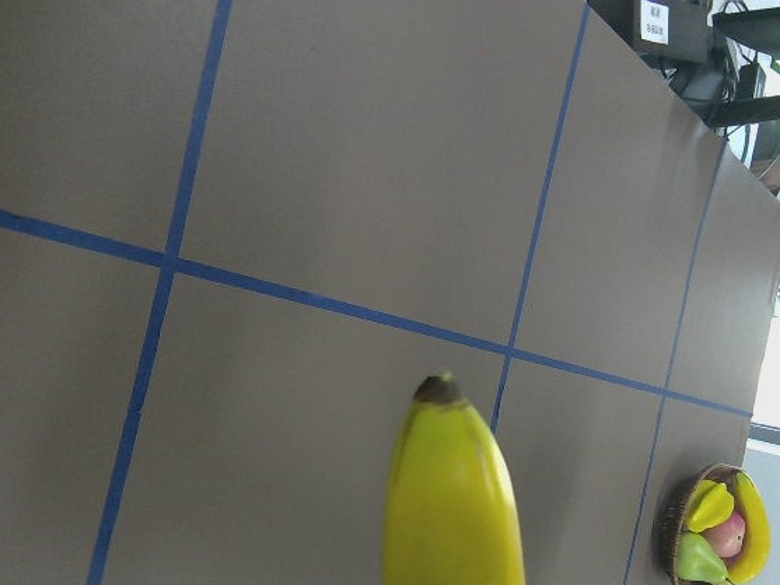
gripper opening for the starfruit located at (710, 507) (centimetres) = 6
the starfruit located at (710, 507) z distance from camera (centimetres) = 102
